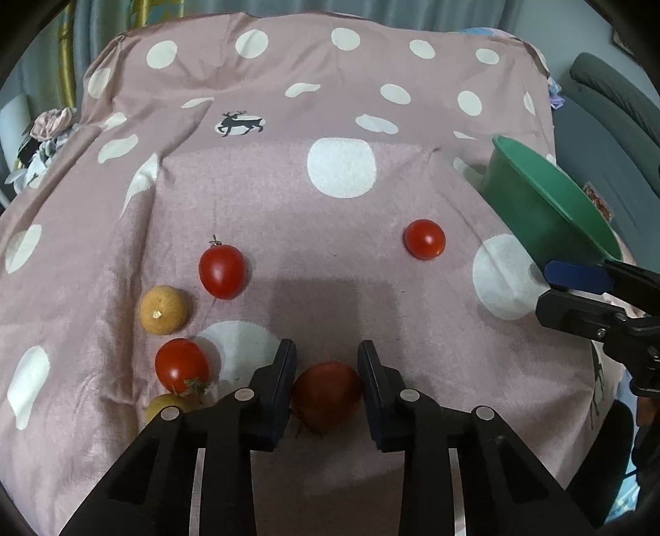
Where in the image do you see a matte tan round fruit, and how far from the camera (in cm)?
[163,309], 10.8 cm

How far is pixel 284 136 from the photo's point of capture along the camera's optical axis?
0.841 feet

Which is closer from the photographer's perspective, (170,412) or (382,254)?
(170,412)

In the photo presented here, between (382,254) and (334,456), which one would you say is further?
(382,254)

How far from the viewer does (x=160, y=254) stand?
14.3 centimetres

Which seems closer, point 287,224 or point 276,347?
point 276,347

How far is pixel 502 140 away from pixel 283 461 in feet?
1.183

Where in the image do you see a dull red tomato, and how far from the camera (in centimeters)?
(326, 396), 9.5 centimeters

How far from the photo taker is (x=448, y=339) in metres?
0.141

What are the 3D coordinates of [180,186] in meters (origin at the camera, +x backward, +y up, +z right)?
(-0.170, 0.078, -0.120)

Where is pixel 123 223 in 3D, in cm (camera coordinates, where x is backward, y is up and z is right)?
(-12.4, 3.8, -13.4)

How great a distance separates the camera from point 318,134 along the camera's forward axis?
10.72 inches

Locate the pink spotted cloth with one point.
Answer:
(256, 193)

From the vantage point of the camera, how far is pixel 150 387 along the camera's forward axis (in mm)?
98

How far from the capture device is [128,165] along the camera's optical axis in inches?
8.11

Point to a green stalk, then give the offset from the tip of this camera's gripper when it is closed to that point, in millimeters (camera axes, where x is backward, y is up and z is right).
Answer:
(195,386), offset (37, -11, -58)

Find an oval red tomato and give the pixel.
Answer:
[222, 270]

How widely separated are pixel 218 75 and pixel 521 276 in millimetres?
570

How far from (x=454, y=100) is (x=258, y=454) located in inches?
27.14

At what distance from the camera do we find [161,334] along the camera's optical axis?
0.112m

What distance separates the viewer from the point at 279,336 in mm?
132

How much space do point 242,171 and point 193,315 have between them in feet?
0.407
